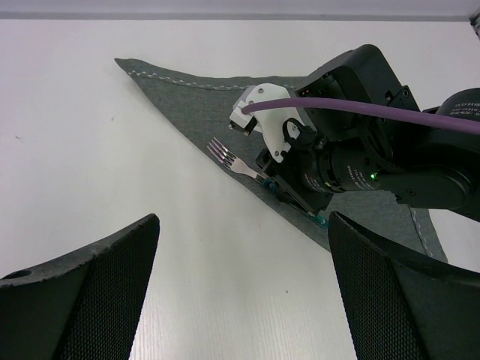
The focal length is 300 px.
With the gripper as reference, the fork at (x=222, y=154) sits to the left.
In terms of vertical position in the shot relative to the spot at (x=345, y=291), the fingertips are further up.
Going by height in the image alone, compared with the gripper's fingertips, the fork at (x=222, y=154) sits higher.
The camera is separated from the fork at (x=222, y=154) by 452 mm.
